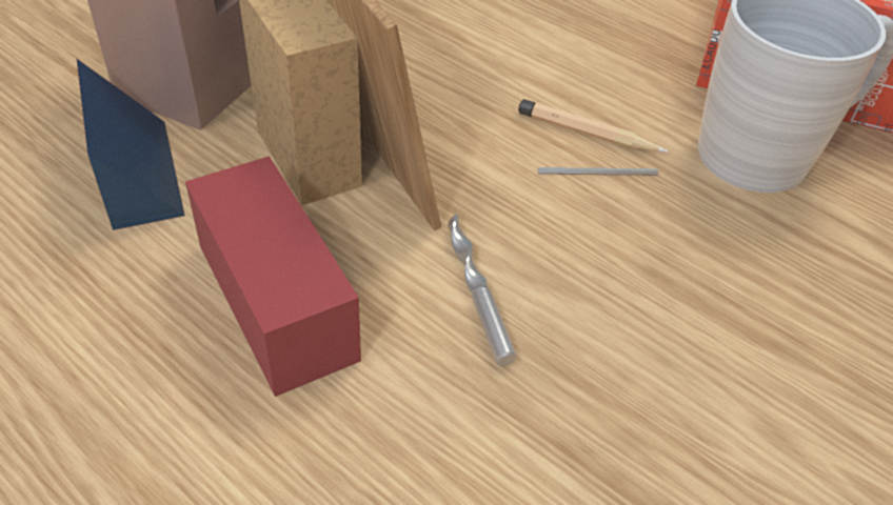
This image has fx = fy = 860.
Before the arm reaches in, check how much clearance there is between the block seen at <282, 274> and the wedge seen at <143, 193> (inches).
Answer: 0.9 inches
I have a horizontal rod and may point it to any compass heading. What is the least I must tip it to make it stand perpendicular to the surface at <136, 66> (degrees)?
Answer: 0 degrees
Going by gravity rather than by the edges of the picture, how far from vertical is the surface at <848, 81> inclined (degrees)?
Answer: 1 degree
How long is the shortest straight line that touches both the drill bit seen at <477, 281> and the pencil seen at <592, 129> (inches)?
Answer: 3.8 inches
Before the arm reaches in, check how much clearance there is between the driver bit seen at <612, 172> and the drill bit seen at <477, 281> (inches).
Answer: 2.3 inches
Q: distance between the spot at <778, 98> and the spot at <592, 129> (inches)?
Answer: 4.0 inches
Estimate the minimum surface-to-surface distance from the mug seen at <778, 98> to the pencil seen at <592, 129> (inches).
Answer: 0.7 inches
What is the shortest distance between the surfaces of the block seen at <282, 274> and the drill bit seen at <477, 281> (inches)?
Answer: 2.1 inches
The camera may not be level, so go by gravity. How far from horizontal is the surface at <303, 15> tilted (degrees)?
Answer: 0 degrees
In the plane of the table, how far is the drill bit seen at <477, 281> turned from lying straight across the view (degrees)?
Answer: 75 degrees
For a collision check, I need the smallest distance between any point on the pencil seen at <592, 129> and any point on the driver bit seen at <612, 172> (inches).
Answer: 0.5 inches
